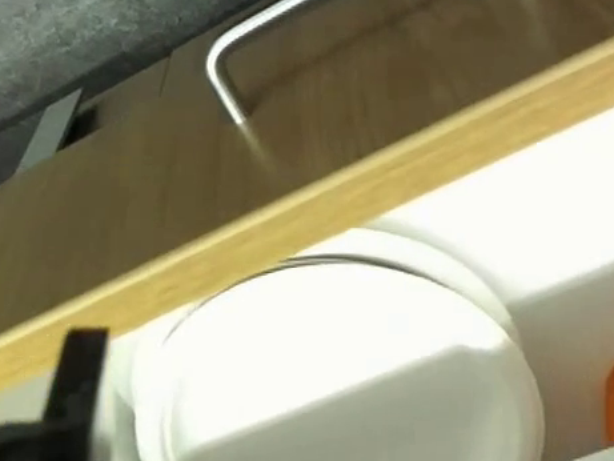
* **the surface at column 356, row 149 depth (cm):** 28.6
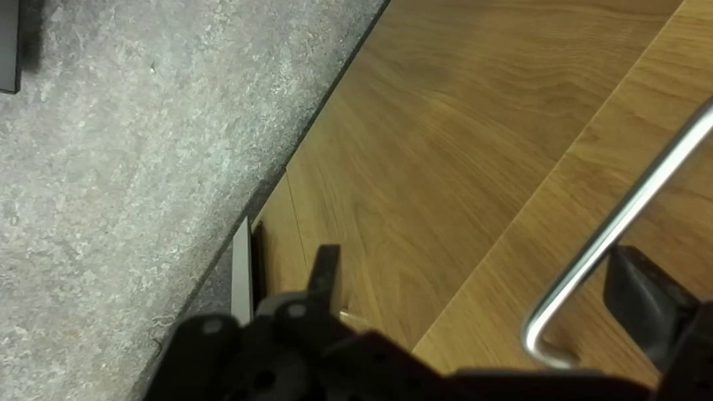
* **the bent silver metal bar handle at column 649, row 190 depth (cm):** 17.2
